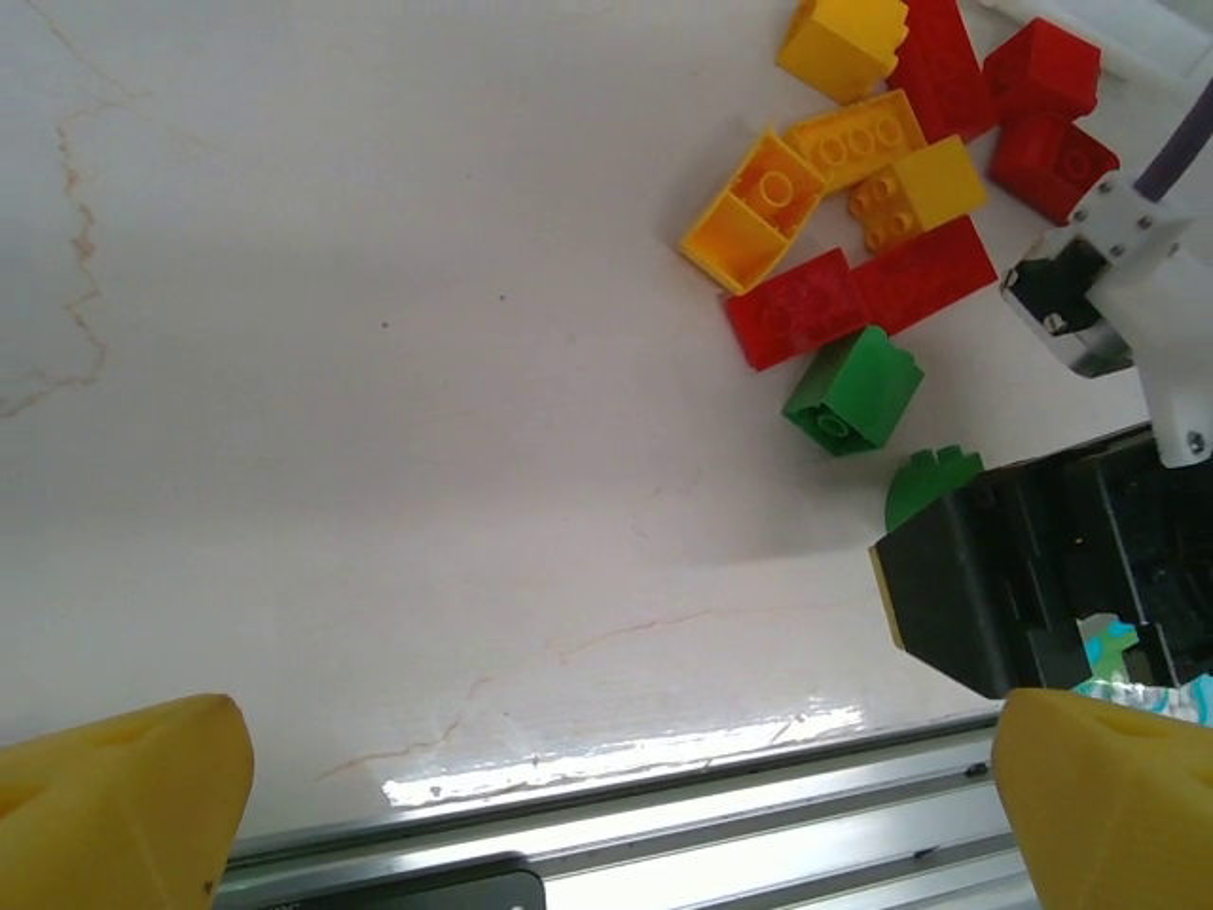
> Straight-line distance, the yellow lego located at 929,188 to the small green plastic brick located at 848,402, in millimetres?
101
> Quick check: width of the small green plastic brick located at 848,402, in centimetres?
4.1
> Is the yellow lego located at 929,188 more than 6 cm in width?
no
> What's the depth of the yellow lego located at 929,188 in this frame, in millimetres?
304
